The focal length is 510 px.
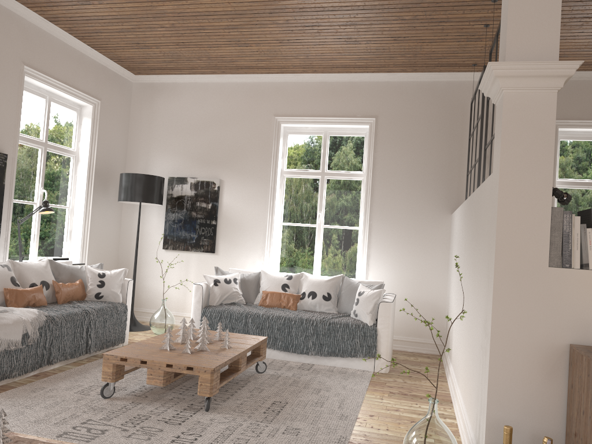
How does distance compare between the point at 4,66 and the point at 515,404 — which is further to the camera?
the point at 4,66

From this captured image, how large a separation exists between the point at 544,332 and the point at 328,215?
3962 millimetres

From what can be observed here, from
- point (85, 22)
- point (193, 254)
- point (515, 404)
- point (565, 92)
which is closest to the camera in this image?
point (515, 404)

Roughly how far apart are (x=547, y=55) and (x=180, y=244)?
15.8 ft

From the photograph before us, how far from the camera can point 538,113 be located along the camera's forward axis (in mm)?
2352

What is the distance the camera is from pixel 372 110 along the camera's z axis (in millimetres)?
5889

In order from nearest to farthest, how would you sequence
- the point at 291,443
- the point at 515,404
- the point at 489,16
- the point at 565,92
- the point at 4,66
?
the point at 515,404 → the point at 291,443 → the point at 489,16 → the point at 4,66 → the point at 565,92

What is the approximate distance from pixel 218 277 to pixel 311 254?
4.54 feet

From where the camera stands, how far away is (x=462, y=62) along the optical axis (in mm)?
5310

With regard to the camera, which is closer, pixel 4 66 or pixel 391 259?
pixel 4 66

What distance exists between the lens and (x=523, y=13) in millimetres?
2390

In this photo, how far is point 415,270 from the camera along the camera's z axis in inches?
224

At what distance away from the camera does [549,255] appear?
91.2 inches

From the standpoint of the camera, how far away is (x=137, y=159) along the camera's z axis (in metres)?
6.55

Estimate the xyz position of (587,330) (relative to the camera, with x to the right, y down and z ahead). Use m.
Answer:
(1.28, 0.48, 2.26)

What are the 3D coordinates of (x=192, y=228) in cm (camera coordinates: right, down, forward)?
(-127, 8, 628)

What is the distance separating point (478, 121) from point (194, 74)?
3.50 metres

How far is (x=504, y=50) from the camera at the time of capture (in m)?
2.43

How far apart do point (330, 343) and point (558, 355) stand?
2588 millimetres

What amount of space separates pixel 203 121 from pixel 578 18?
4108 mm

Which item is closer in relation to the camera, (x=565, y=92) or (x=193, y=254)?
(x=565, y=92)

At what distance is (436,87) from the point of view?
574cm

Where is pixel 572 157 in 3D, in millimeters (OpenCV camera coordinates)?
(3005, -700, 5569)
